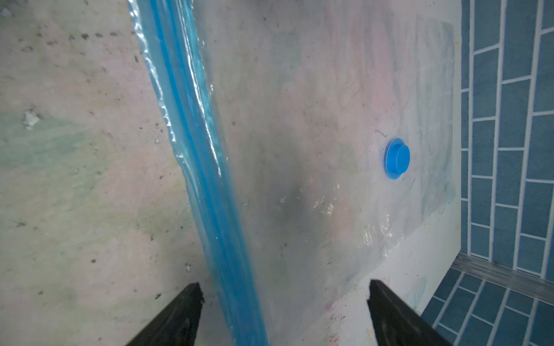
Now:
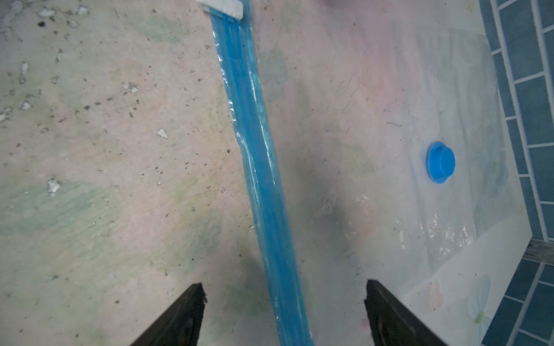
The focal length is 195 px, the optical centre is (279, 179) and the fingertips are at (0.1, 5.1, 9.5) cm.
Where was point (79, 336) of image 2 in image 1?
[43, 293]
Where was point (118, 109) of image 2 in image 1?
[122, 48]
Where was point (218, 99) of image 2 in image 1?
[232, 67]
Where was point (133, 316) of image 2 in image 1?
[109, 278]
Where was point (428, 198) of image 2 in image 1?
[382, 193]
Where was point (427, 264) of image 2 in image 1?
[377, 254]
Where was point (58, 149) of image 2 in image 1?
[42, 76]
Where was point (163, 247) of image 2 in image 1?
[153, 210]
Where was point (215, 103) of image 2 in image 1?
[228, 70]
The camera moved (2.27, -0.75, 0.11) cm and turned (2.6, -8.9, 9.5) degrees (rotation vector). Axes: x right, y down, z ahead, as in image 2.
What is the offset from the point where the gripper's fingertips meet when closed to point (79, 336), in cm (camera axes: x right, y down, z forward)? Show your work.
Match in image 1: (43, 293)
Lens distortion: small
With the camera's turn undone = (43, 293) rotated by (-2.6, 8.9, -9.5) degrees = (120, 318)
Shift in x = 120 - 79 = 41 px
Pixels from centre = 120 - 279 = -159 px
Depth = (focal length * move right - pixels from centre * move ahead) / shift = (195 * 2.27 - (-159) * 0.11) / 41 = (442.65 - (-17.49)) / 41 = 460.14 / 41 = 11.2 cm
Right of the camera ≈ -11.6 cm
Down from the camera ≈ 8.4 cm
From the fingertips = (right, down, depth) - fingertips = (-11.6, 8.4, 11.2) - (0.1, 5.1, 9.5) = (-11.7, 3.3, 1.7) cm
Between the fingers? no
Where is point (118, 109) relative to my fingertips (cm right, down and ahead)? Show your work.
Match in image 1: (122, 48)
Lens distortion: small
With the camera's turn undone = (122, 48) rotated by (-2.6, 8.9, -9.5) degrees = (154, 95)
Shift in x = 154 - 118 = 36 px
Pixels from centre = 154 - 279 = -125 px
Depth = (focal length * move right - pixels from centre * move ahead) / shift = (195 * 2.27 - (-125) * 0.11) / 36 = (442.65 - (-13.75)) / 36 = 456.4 / 36 = 12.7 cm
Right of the camera ≈ -10.6 cm
Down from the camera ≈ -4.3 cm
From the fingertips = (right, down, depth) - fingertips = (-10.6, -4.3, 12.7) - (0.1, 5.1, 9.5) = (-10.7, -9.4, 3.2) cm
Between the fingers? no
